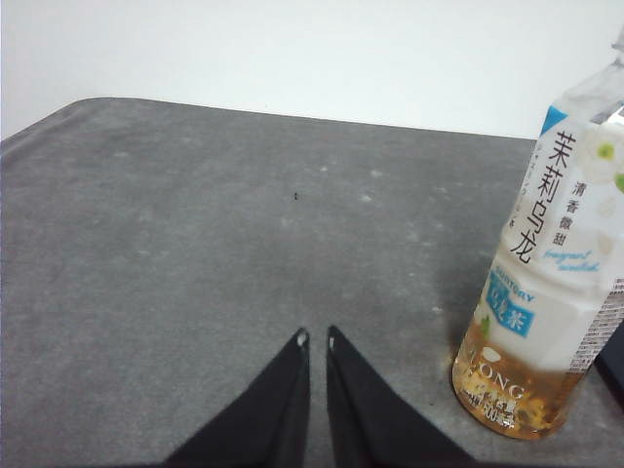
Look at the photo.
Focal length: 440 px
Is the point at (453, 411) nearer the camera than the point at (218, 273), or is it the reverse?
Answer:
the point at (453, 411)
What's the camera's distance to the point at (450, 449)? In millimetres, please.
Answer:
roughly 69 mm
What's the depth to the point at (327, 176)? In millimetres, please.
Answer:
roughly 518 mm
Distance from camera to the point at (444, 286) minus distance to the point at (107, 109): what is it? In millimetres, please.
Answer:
roughly -284 mm
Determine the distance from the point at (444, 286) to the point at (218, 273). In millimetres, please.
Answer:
roughly 180 mm
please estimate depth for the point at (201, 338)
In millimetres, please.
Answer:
roughly 287 mm
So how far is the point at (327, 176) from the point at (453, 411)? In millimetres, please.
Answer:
roughly 318 mm
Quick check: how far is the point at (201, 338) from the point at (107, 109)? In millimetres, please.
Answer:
roughly 490 mm
